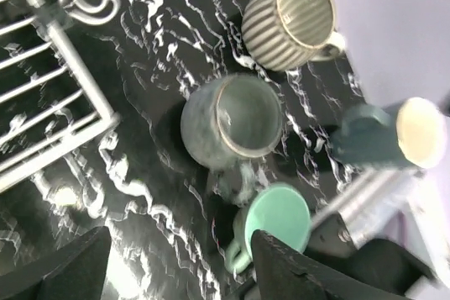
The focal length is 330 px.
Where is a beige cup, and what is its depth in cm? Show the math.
Location: (278, 29)
Endpoints: (242, 31), (335, 31)
Size in the image = 335 - 242 = 93 px
Real size ≈ 10.8 cm
Depth = focal length · real size / size in the image = 330 · 10.8 / 93 = 38.3 cm
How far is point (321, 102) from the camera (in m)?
0.47
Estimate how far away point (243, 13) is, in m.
0.42
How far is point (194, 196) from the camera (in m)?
0.39
